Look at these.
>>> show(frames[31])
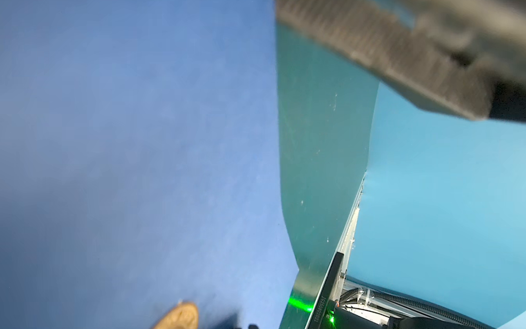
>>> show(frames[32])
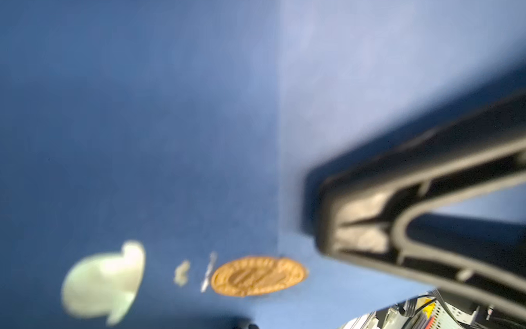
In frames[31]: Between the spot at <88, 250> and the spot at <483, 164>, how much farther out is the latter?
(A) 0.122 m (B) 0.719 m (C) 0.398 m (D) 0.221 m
(C)

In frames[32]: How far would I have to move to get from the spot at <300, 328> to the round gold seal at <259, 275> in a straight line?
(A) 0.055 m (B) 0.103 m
(A)

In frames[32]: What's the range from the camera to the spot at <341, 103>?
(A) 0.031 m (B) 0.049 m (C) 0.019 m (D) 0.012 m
(B)

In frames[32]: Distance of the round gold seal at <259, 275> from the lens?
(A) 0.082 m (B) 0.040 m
(A)

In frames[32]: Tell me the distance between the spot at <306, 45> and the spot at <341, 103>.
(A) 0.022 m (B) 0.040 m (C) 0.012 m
(C)

